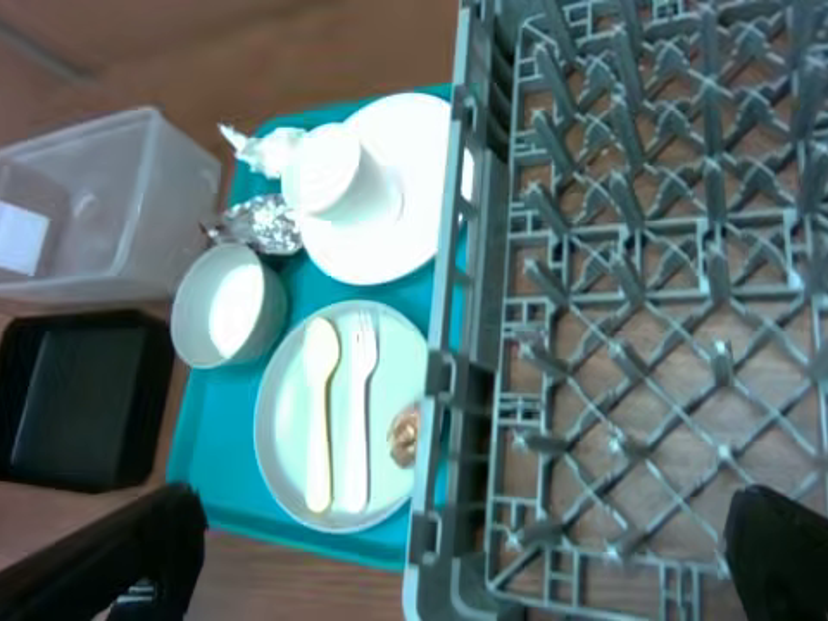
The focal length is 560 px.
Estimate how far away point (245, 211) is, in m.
0.562
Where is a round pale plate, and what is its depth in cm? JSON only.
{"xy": [402, 345], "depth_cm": 46.4}
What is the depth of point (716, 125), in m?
0.370
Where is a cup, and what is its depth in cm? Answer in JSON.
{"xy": [230, 302], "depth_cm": 55.6}
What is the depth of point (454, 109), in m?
0.389
